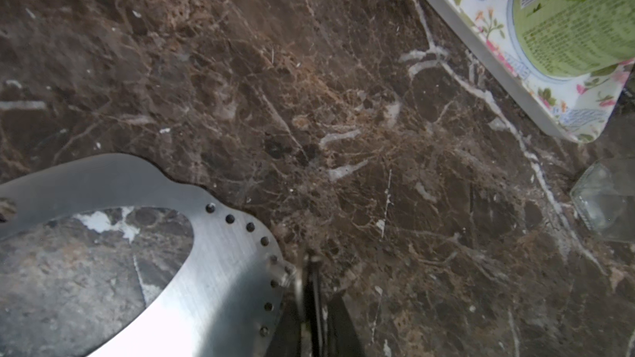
From the wrist camera, does the green can seen at (600, 6) show up left or right of the gripper?
=> Right.
What is the current distance between the fingertips and the floral tray seen at (569, 107)?
=> 21.5 cm.
As the gripper's camera sees it, which way, up or down, to aim at the green can seen at (600, 6)?
=> Up.
Range to the green can seen at (600, 6)?
=> 12.9 cm.
